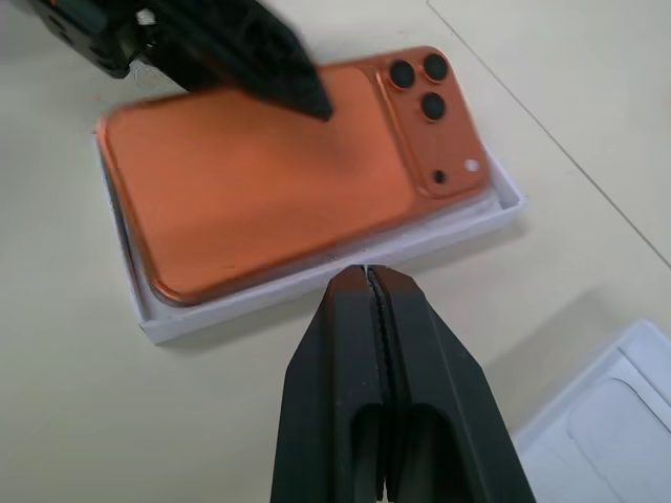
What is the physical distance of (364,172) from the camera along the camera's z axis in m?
0.18

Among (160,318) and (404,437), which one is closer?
(404,437)

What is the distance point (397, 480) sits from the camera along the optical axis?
2.55 inches

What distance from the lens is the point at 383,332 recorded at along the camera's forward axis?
7.1 centimetres

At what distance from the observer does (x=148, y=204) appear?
156mm

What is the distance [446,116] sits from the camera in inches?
7.95

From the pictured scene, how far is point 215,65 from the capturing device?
0.15m

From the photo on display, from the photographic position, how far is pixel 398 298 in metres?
0.08

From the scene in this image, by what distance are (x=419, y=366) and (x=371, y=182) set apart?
0.13 m

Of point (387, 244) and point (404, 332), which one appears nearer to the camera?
point (404, 332)

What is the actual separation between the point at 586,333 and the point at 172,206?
0.19m

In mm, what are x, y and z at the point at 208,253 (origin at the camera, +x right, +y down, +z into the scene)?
(-46, 1, 157)

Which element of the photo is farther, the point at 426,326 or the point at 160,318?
the point at 160,318

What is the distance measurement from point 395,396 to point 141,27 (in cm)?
15.4

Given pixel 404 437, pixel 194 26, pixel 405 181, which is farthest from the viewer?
pixel 405 181

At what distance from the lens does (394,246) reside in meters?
0.19

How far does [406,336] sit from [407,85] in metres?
0.16

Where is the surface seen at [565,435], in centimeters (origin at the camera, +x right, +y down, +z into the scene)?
(9.4, 7.4, 16.3)

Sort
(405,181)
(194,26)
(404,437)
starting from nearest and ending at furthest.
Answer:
1. (404,437)
2. (194,26)
3. (405,181)

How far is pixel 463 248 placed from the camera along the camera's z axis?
0.20 metres

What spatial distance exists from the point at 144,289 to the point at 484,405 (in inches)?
5.52

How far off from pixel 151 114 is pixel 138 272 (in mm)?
63

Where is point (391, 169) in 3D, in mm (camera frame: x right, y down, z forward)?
(28, -37, 188)
